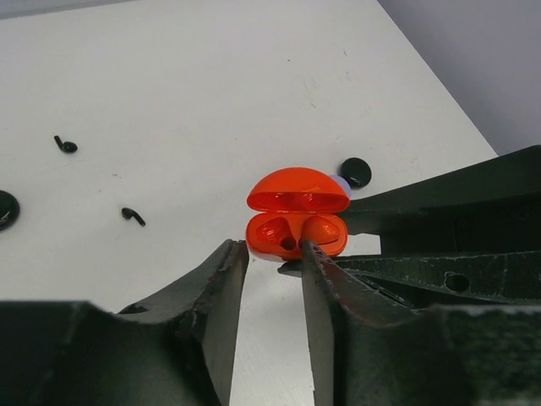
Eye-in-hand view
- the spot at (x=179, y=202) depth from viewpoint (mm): 428
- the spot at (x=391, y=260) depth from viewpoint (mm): 153
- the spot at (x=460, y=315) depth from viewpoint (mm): 33
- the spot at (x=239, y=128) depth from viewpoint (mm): 491
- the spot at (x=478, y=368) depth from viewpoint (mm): 30
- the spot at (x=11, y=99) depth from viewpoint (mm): 428
